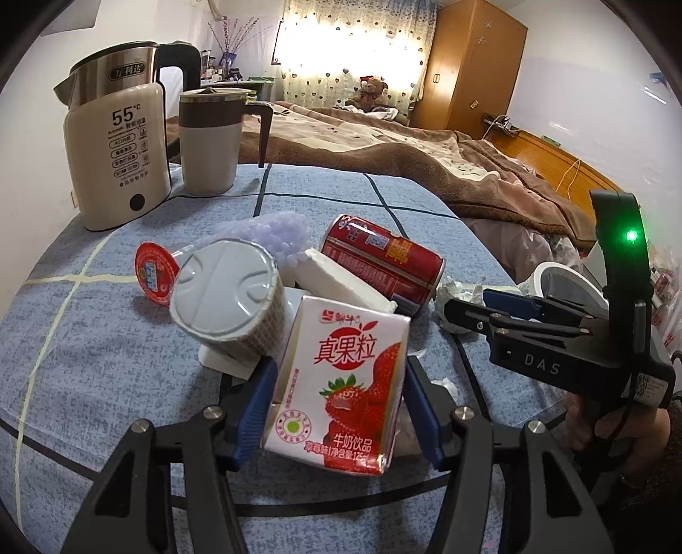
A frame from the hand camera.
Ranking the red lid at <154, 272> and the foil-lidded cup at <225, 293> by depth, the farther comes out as the red lid.
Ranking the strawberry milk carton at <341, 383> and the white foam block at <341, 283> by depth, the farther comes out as the white foam block.
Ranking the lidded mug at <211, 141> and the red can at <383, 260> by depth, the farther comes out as the lidded mug.
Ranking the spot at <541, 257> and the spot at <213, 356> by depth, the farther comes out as the spot at <541, 257>.
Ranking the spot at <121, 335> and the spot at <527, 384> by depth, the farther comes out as the spot at <527, 384>.
